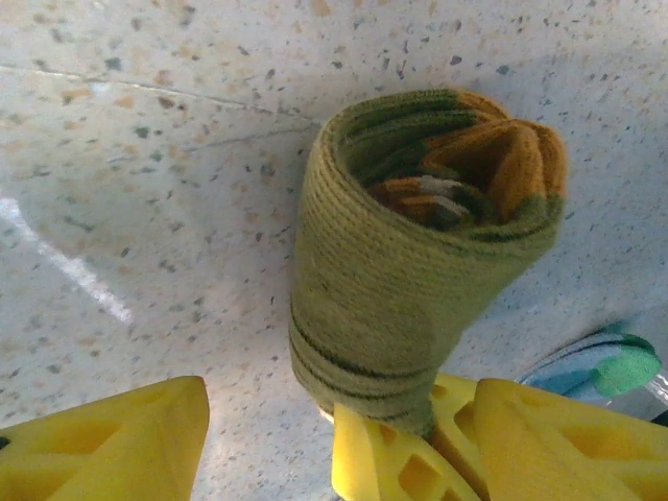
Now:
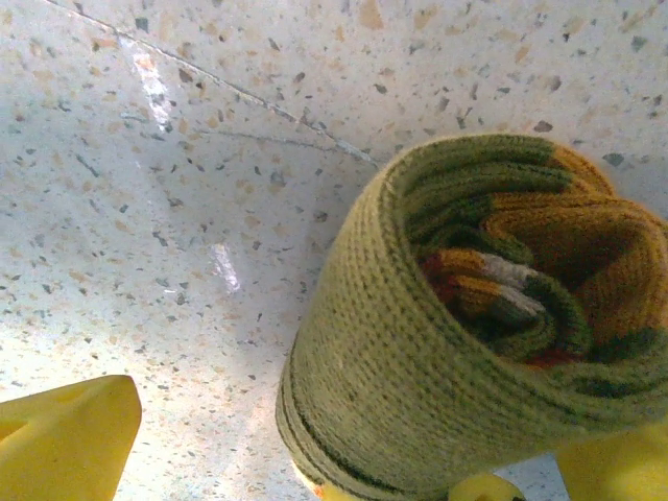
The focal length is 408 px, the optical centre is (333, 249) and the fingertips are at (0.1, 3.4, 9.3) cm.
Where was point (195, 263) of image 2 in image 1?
[205, 276]
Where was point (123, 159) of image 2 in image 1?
[116, 203]
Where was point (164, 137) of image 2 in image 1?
[155, 167]
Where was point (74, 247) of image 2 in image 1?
[77, 313]
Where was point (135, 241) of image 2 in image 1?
[142, 280]
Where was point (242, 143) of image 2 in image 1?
[230, 148]
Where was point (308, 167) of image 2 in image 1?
[291, 150]
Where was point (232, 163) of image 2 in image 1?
[224, 170]
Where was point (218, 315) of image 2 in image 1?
[235, 316]
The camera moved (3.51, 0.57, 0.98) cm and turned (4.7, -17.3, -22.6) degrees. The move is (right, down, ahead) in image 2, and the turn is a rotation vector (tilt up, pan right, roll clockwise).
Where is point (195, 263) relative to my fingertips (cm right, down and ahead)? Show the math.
Same point in image 1: (205, 276)
Lens distortion: small
Without the rotation = (205, 276) rotated by (-4.7, 17.3, 22.6) degrees = (322, 281)
Disparity in x = 322 − 195 = 127 px
Pixels from centre = 322 − 333 = -11 px
Depth = (focal length × move right − pixels from centre × move ahead) ÷ disparity = (408 × 3.51 − (-11) × 0.98) ÷ 127 = (1432.08 − (-10.78)) ÷ 127 = 1442.86 ÷ 127 = 11.4 cm
Right of the camera = (x − centre x) × depth ÷ focal length = (195 − 333) × 11.4 ÷ 408 = -3.9 cm
Down from the camera = (y − centre y) × depth ÷ focal length = (263 − 249) × 11.4 ÷ 408 = 0.4 cm
From the fingertips = (right, down, depth) − fingertips = (-3.9, 0.4, 11.4) − (0.1, 3.4, 9.3) = (-4.0, -3.0, 2.1) cm
Between the fingers? no
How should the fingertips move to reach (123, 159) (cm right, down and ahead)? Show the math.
Same point in image 1: (116, 203)
Lens distortion: small
Without the rotation = (116, 203) rotated by (-4.7, 17.3, 22.6) degrees = (278, 190)
Disparity in x = 278 − 123 = 155 px
Pixels from centre = 278 − 333 = -55 px
Depth = (focal length × move right − pixels from centre × move ahead) ÷ disparity = (408 × 3.51 − (-55) × 0.98) ÷ 155 = (1432.08 − (-53.9)) ÷ 155 = 1485.98 ÷ 155 = 9.6 cm
Right of the camera = (x − centre x) × depth ÷ focal length = (123 − 333) × 9.6 ÷ 408 = -4.9 cm
Down from the camera = (y − centre y) × depth ÷ focal length = (159 − 249) × 9.6 ÷ 408 = -2.1 cm
From the fingertips = (right, down, depth) − fingertips = (-4.9, -2.1, 9.6) − (0.1, 3.4, 9.3) = (-5.0, -5.5, 0.3) cm
Between the fingers? no
